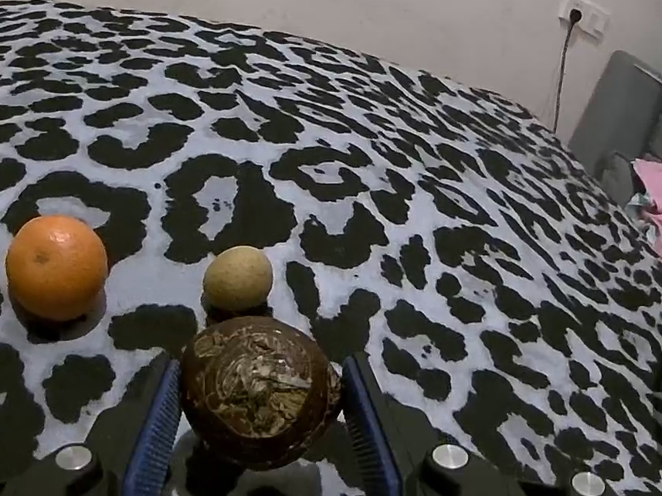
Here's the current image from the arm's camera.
To place the socket located at (595, 22) at the small tan round fruit located at (238, 280), the robot would have to move it horizontally to the left in the image.
Since the socket located at (595, 22) won't move, the dark brown fruit located at (259, 385) must go to the right in the image to meet it.
Carrying the dark brown fruit located at (259, 385) to the leopard-print table cover located at (157, 130) means a horizontal move to the left in the frame.
Pushing the small tan round fruit located at (238, 280) to the dark brown fruit located at (259, 385) moves it, in depth from the camera, closer
the leopard-print table cover located at (157, 130) is the destination; in depth from the camera, the socket located at (595, 22) goes closer
Vertical direction of the socket located at (595, 22) from the dark brown fruit located at (259, 385) in the frame: up
Considering only the image's vertical axis, the way the small tan round fruit located at (238, 280) lies from the socket located at (595, 22) is down.
Vertical direction in the photo, the socket located at (595, 22) to the leopard-print table cover located at (157, 130): down.
